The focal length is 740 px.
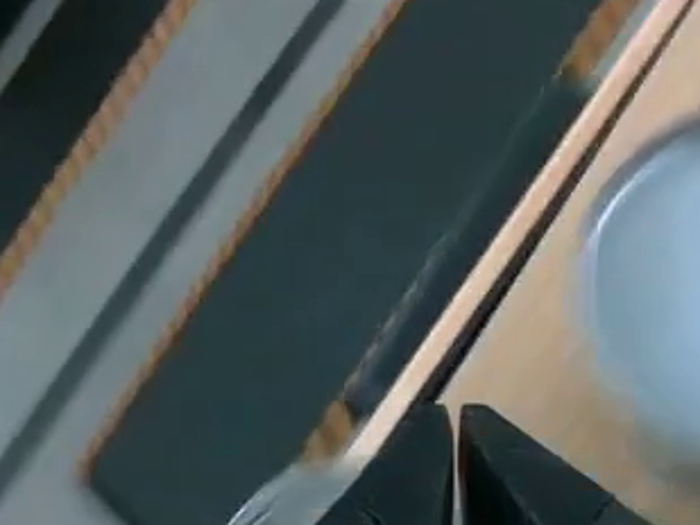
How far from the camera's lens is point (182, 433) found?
1.450 metres

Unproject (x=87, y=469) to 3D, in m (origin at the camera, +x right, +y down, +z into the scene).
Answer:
(-0.543, 0.432, 1.524)

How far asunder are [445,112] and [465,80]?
76 millimetres

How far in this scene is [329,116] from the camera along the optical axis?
1.580 meters

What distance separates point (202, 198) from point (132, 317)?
1.011 feet

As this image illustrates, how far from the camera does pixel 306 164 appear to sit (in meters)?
1.561

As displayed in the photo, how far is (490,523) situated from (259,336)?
4.567 feet

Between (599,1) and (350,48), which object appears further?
(350,48)

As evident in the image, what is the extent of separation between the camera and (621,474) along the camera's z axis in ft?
0.667

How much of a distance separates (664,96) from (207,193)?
1500mm

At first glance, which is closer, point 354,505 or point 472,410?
point 354,505

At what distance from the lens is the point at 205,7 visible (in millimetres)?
1908

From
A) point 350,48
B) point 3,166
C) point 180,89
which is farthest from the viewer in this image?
point 3,166

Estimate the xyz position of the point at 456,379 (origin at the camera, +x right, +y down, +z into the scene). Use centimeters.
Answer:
(3.5, 3.8, 23.5)

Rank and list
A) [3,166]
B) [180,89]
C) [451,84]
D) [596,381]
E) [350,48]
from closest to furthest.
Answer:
[596,381] < [451,84] < [350,48] < [180,89] < [3,166]

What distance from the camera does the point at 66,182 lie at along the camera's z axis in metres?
1.902

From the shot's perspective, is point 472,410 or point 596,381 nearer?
point 472,410

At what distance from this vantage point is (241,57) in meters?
1.786

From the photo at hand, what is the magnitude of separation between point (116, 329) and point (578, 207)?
153.5 cm

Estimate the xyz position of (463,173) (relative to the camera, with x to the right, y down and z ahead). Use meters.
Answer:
(0.215, -0.166, 1.385)

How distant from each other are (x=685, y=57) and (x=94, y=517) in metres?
1.515

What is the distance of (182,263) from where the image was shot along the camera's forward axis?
5.353ft

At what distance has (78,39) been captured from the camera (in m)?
2.090
